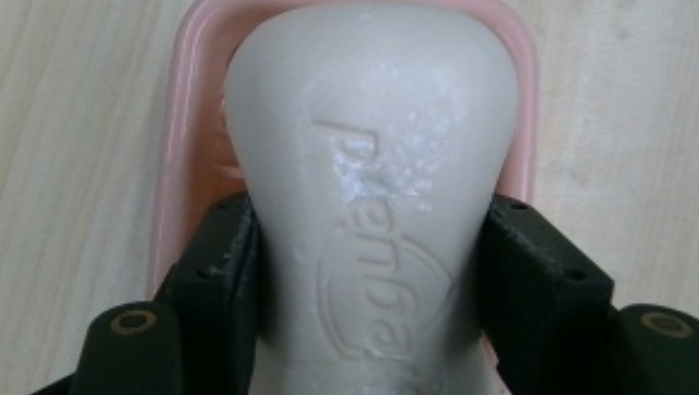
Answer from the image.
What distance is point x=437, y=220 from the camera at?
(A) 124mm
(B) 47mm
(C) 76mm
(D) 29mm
C
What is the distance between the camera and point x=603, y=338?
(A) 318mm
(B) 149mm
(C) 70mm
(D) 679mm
C
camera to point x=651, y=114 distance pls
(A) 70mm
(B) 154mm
B
